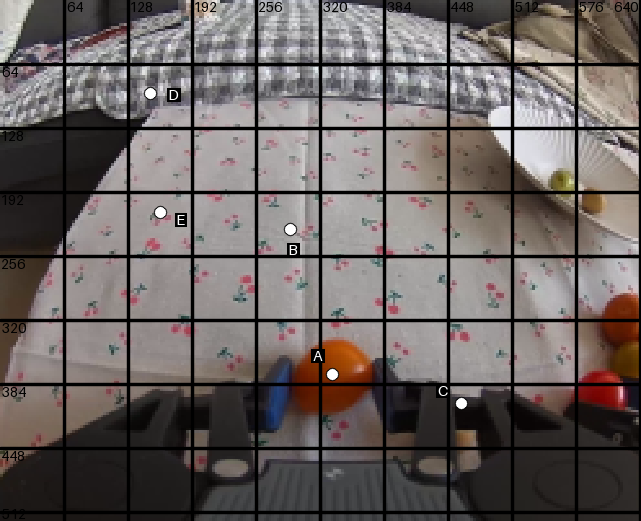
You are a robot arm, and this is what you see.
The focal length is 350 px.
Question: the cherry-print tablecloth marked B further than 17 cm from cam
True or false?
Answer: true

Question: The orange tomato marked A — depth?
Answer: 13.3 cm

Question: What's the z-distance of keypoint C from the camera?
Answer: 9.1 cm

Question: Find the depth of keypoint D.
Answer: 34.7 cm

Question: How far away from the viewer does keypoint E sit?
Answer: 23.6 cm

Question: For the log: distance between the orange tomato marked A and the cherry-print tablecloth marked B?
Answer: 11.8 cm

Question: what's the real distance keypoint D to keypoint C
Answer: 42.9 cm

